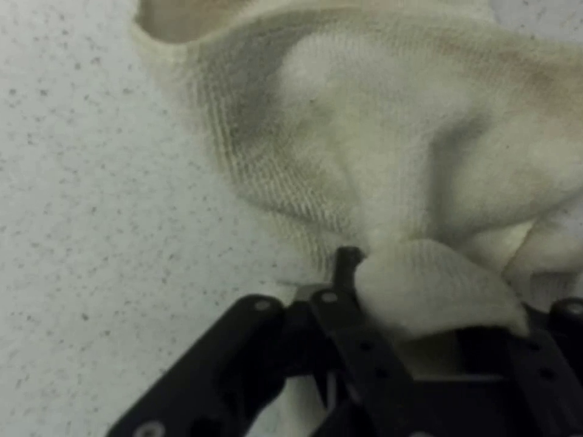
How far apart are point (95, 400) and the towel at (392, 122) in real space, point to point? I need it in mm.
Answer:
155 millimeters
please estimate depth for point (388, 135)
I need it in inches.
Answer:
5.9 inches
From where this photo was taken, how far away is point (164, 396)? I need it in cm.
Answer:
9.0 centimeters
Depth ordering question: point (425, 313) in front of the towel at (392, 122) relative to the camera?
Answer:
Yes
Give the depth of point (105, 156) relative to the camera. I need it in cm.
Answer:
15.8 centimeters
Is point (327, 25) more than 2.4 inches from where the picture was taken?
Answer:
Yes
